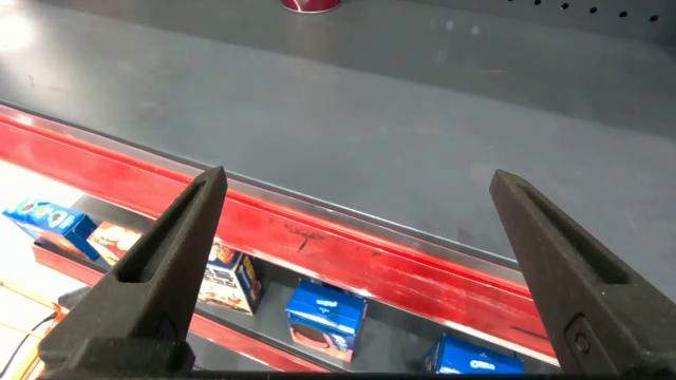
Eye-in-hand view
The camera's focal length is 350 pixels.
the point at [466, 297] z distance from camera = 7.4 inches
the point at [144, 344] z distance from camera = 2.4 inches
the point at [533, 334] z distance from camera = 7.2 inches
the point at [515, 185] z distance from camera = 4.4 inches
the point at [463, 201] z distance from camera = 8.1 inches
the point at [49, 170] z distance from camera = 10.2 inches
